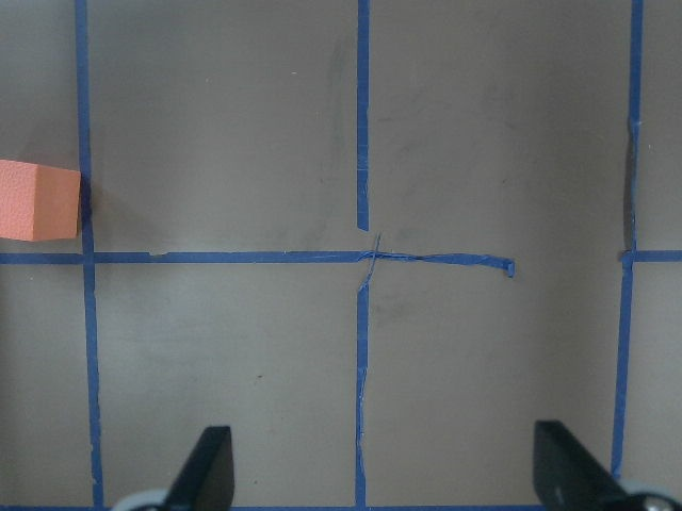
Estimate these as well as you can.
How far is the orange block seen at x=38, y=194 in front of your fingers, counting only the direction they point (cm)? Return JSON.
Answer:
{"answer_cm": 21.9}
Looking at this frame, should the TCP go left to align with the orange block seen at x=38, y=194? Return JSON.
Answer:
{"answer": true}
